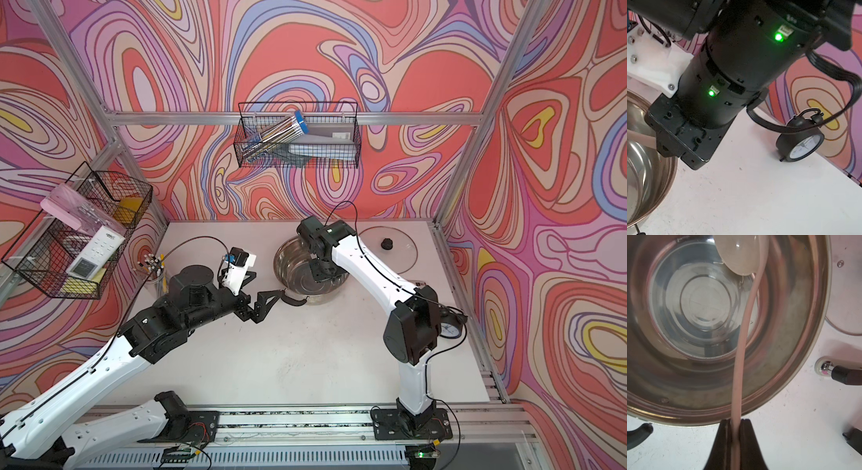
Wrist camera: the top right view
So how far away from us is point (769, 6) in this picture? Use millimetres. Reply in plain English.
Point (769, 6) sits about 161 millimetres away.

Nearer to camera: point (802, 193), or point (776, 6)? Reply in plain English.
Looks like point (776, 6).

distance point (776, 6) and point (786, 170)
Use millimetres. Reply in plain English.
They're about 494 millimetres apart.

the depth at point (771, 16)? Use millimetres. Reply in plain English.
Its depth is about 162 millimetres.

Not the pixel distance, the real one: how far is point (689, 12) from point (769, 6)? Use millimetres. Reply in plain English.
Estimated: 43 millimetres.

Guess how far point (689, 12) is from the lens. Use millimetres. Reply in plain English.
Roughly 150 millimetres from the viewpoint.

